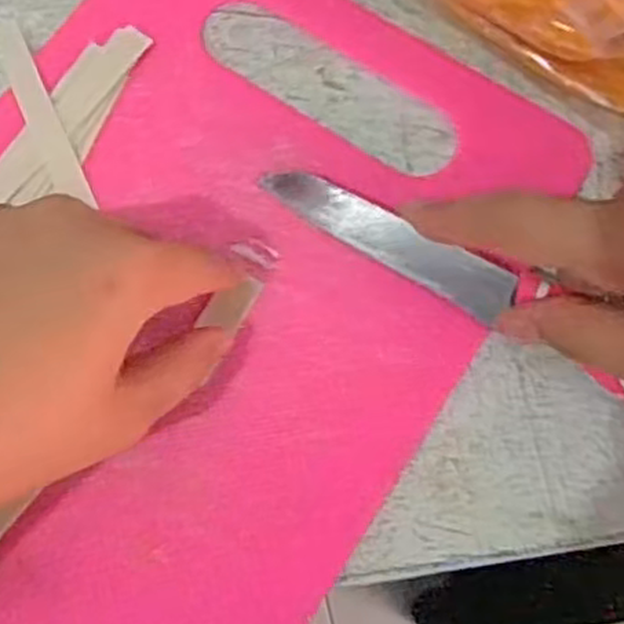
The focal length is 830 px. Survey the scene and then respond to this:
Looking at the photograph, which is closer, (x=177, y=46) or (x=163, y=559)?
(x=163, y=559)

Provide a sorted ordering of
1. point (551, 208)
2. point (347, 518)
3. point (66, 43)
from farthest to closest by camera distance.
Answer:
point (66, 43)
point (347, 518)
point (551, 208)

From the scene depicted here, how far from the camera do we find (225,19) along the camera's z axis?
31.7 cm

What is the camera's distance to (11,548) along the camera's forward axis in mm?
253

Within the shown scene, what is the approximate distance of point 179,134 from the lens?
301mm

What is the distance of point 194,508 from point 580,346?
5.02 inches

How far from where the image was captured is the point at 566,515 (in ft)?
0.941

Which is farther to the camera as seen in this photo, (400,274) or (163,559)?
(400,274)

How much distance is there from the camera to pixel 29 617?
248 millimetres

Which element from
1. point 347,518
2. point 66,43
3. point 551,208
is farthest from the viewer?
point 66,43

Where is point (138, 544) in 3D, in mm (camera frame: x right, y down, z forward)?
(-56, 75, 260)

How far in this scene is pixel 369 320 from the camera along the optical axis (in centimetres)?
29.1

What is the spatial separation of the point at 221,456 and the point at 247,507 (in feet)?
0.060

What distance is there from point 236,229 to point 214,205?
0.040 ft

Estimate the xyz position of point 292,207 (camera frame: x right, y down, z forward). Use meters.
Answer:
(-0.008, -0.037, 0.298)

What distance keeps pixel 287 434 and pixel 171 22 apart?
0.161 meters

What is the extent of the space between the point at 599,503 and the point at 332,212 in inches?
5.13

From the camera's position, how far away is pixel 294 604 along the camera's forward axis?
0.261 m

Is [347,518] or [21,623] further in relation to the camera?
[347,518]

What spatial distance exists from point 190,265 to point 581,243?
0.106 meters

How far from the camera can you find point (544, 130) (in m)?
0.319

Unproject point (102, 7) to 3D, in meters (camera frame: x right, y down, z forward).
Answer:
(-0.080, -0.116, 0.308)

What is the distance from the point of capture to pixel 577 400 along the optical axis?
0.298 meters
